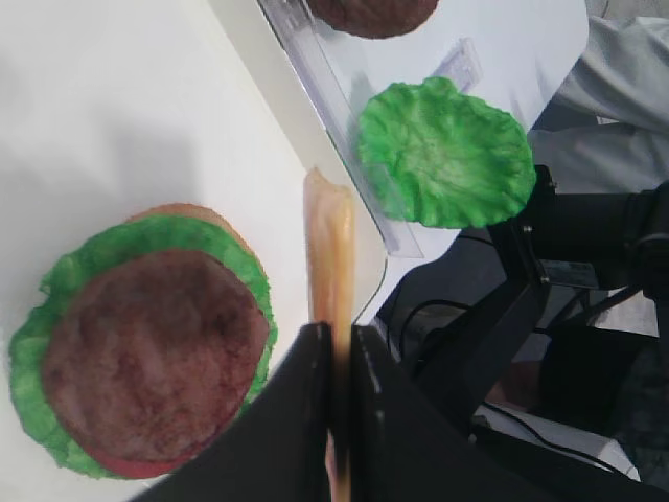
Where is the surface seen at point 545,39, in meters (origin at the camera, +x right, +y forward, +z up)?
(0.209, 0.517, 0.189)

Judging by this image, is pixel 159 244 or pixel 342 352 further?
pixel 159 244

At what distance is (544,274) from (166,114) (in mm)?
418

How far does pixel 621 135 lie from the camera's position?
1.068 m

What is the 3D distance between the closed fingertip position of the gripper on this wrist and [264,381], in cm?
15.5

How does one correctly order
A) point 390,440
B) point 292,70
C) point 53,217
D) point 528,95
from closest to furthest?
1. point 390,440
2. point 53,217
3. point 292,70
4. point 528,95

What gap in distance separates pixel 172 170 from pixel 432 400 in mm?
364

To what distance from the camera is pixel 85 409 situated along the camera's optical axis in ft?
0.622

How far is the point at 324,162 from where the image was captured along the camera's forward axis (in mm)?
302

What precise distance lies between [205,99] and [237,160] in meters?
0.035

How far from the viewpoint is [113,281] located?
0.194 m

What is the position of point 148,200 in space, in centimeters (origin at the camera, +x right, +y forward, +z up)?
(-8.9, 24.6, 1.3)

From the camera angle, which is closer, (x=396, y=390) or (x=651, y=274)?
(x=396, y=390)

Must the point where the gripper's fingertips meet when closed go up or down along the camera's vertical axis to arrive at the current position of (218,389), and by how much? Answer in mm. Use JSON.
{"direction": "down", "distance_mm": 43}

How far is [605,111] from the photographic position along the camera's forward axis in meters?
0.973

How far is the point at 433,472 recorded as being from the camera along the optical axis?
6.3 cm

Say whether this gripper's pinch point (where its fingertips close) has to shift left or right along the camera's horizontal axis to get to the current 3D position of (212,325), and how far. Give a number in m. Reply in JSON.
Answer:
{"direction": "left", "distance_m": 0.054}

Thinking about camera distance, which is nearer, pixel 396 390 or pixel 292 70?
pixel 396 390

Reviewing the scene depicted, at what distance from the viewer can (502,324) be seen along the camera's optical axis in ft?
1.696

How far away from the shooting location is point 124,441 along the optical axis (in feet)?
0.658

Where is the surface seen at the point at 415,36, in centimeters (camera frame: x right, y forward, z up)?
(5.8, 37.2, 13.9)

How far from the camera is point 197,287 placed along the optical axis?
21.6cm

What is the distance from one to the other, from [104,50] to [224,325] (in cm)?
13.2

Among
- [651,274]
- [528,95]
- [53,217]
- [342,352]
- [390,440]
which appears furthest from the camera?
[528,95]

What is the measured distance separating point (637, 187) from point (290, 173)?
965 mm

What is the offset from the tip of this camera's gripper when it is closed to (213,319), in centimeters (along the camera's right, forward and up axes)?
(-5.4, 10.2, -1.2)

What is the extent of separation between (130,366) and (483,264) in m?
0.447
